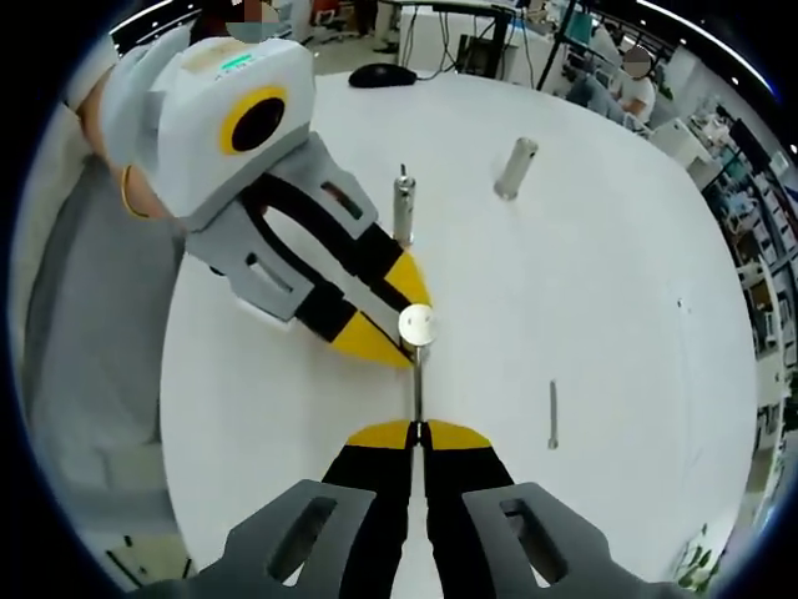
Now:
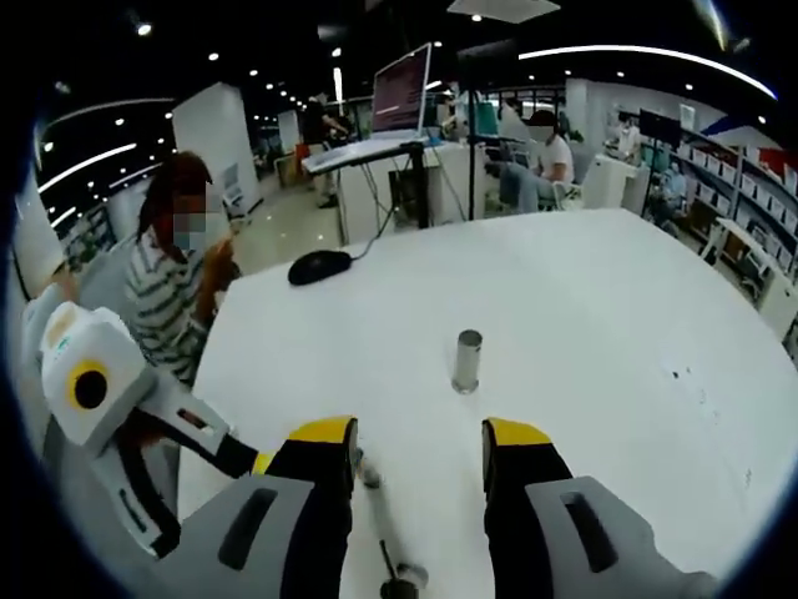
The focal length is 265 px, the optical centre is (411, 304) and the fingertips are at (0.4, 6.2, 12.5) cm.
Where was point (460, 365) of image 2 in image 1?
[509, 167]
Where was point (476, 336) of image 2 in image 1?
[533, 144]
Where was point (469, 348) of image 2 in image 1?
[525, 149]
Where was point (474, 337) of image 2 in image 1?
[530, 144]
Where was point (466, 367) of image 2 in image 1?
[515, 170]
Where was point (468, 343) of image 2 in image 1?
[524, 147]
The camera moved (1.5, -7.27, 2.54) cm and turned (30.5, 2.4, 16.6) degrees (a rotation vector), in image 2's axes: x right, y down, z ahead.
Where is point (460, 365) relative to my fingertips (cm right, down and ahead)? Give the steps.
Same point in image 1: (509, 167)
Lens distortion: too large to triangulate
Depth ≈ 21.8 cm
Right of the camera ≈ 4.2 cm
Down from the camera ≈ 5.1 cm
Offset = (right, down, depth) - fingertips = (4.2, 5.1, 21.8) - (0.4, 6.2, 12.5) = (3.8, -1.1, 9.3) cm
Between the fingers? no
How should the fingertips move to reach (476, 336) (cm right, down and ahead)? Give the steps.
Same point in image 1: (533, 144)
Lens distortion: too large to triangulate
Depth ≈ 20.5 cm
Right of the camera ≈ 5.2 cm
Down from the camera ≈ 2.5 cm
Offset = (right, down, depth) - fingertips = (5.2, 2.5, 20.5) - (0.4, 6.2, 12.5) = (4.8, -3.7, 8.0) cm
Between the fingers? no
